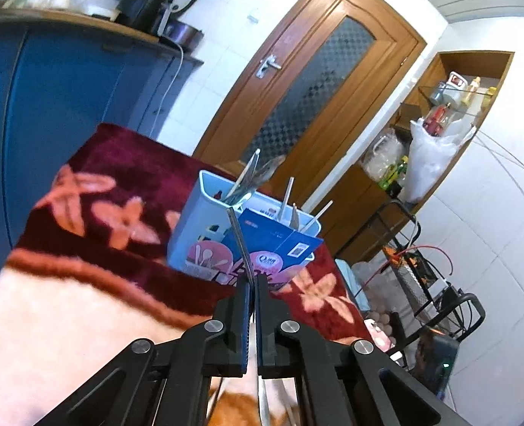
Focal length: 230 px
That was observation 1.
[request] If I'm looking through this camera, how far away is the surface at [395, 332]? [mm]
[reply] 557 millimetres
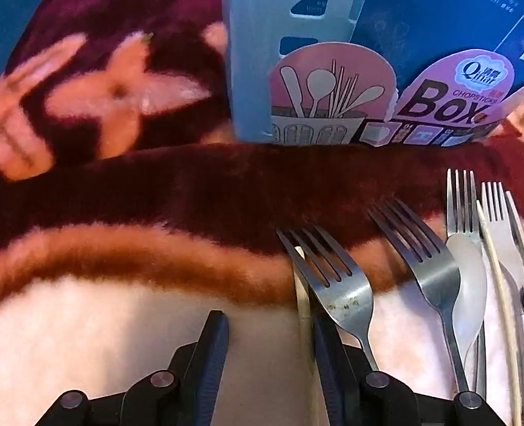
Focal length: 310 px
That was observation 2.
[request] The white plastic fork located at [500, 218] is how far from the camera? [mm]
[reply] 143 millimetres
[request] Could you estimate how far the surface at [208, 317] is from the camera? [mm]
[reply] 112 millimetres
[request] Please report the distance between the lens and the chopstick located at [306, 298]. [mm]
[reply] 124 millimetres
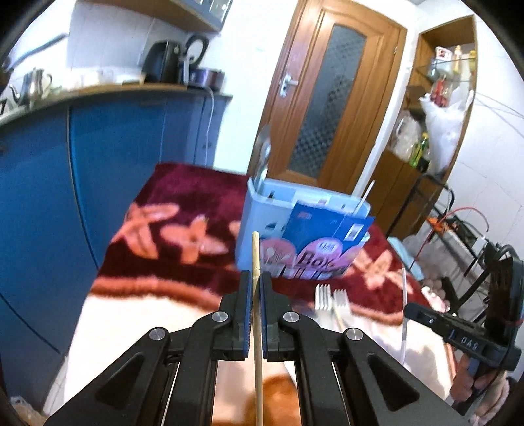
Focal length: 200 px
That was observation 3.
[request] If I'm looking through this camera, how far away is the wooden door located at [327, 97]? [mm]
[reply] 1163 millimetres
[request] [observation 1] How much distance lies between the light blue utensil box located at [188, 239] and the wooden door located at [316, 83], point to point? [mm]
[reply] 1410 millimetres
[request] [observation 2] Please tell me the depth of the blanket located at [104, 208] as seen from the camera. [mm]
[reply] 132 millimetres
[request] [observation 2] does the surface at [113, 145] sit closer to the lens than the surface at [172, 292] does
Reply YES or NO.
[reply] NO
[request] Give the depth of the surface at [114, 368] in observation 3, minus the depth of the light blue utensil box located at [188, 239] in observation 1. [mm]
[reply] -208 millimetres
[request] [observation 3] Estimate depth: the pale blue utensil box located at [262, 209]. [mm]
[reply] 217 millimetres
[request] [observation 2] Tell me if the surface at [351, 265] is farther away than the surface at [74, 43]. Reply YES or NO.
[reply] NO
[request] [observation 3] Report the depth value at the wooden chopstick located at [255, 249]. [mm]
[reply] 130 millimetres
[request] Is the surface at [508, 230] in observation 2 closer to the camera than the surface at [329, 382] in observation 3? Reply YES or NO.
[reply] NO
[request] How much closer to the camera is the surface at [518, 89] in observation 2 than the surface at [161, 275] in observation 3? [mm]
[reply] 109 millimetres
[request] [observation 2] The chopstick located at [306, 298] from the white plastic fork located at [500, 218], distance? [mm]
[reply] 127 millimetres
